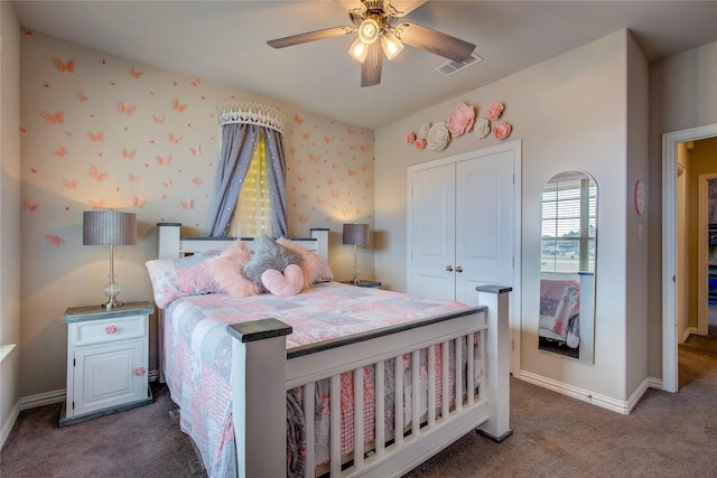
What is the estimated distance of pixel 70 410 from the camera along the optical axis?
2152mm

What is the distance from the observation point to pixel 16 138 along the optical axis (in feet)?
7.42

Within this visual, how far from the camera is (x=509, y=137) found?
304 cm

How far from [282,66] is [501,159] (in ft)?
6.88

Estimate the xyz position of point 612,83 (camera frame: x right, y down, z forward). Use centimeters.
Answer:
(183, -112, 244)

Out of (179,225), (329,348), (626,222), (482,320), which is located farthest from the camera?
(179,225)

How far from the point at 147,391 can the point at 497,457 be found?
235cm

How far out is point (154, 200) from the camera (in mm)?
2887

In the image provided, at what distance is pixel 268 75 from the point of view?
118 inches

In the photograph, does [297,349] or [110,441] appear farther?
[110,441]

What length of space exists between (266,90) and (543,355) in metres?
3.49

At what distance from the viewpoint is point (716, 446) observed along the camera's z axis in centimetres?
195

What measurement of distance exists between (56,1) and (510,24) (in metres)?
2.90

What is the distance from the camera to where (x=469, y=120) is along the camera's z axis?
3316 mm

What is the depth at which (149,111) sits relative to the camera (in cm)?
286

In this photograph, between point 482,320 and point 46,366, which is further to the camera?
point 46,366

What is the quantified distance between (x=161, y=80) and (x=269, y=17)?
1.33 metres

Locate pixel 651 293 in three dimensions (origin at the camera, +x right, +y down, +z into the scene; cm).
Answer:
(241, 45, 278)

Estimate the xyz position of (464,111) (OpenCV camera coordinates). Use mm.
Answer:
(1052, -1269, 3354)

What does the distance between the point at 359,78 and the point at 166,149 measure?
182 cm

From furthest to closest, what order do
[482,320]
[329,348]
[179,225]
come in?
[179,225], [482,320], [329,348]

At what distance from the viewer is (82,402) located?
7.20 ft

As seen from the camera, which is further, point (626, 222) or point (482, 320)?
point (626, 222)
